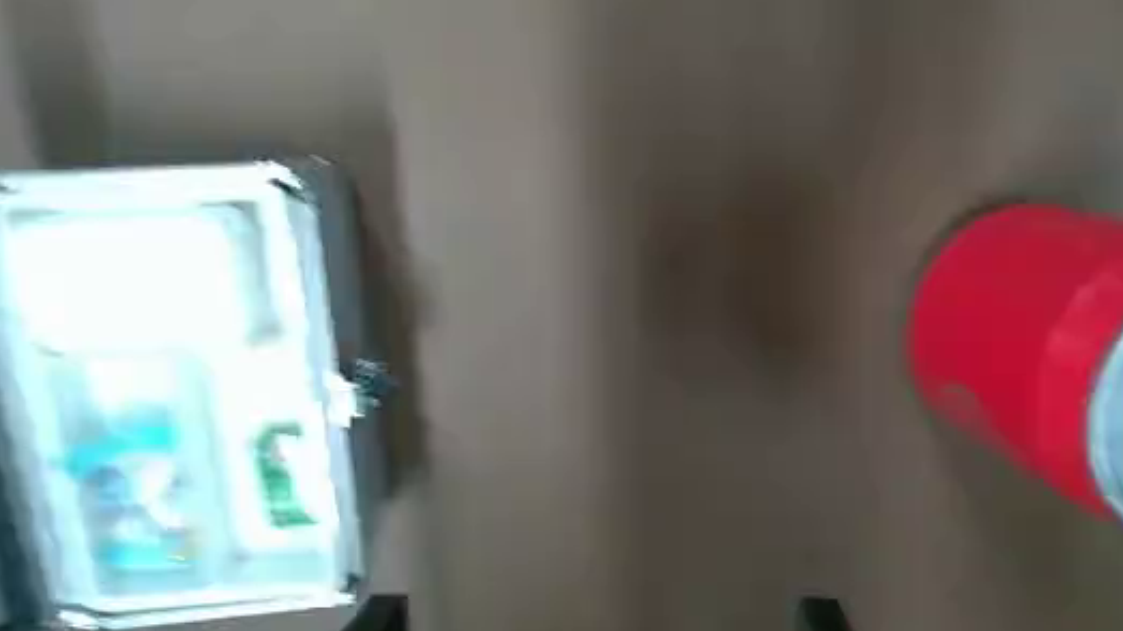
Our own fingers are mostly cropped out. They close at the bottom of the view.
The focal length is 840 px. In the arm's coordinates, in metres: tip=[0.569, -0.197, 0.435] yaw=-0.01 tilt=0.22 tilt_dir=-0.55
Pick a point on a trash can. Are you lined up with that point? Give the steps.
Trash can: pixel (1100, 389)
Where the gripper would land: (529, 278)
Gap right in the image ≈ 0.297 m
Gap up in the image ≈ -0.042 m
Image right, in the arm's axes = (cos(yaw), sin(yaw)) = (cos(-0.01), sin(-0.01)) = (1.000, -0.010)
Image up, in the arm's axes = (-sin(yaw), cos(yaw)) = (0.010, 1.000)
Move = gap right × image right + gap up × image up = 0.297 × (1.000, -0.010) + (-0.042) × (0.010, 1.000) = (0.297, -0.045) m
Target = tip + move = (0.569, -0.197) + (0.297, -0.045) = (0.866, -0.242) m
Length of the move = √(0.297² + (-0.045)²) = 0.300 m
Lined up (within 0.02 m)? 0.300 ≥ 0.02, so no
